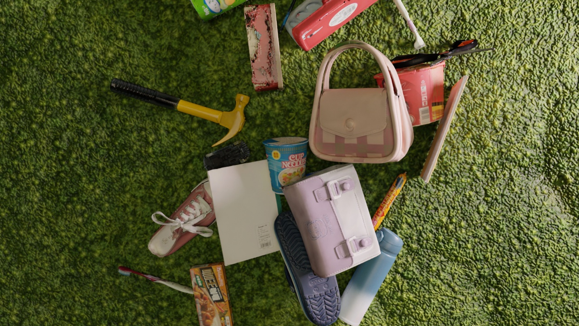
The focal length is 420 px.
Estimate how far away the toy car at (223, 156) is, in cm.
91.2
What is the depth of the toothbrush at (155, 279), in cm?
96.0
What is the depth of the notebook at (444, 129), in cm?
82.7
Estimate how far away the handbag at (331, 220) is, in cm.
83.3
